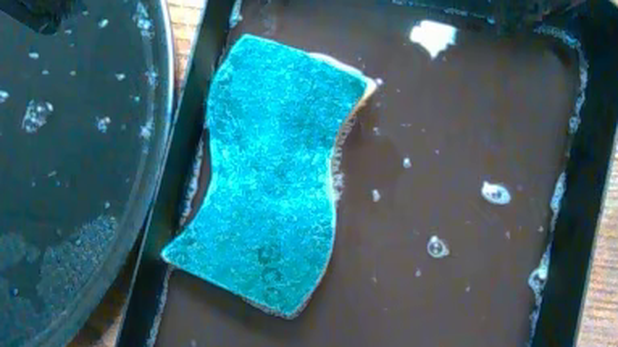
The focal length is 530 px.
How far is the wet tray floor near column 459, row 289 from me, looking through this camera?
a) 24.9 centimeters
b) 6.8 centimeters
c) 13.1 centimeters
a)
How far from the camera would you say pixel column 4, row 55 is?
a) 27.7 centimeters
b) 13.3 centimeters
a)
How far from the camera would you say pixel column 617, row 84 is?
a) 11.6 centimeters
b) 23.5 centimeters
b)
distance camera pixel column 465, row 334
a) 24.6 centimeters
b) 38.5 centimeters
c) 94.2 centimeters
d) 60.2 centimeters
a)
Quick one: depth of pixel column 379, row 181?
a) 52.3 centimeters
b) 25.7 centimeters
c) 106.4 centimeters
b)
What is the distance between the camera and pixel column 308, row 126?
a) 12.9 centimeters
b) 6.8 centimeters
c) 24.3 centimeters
c)
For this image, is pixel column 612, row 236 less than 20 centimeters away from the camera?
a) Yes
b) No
b)
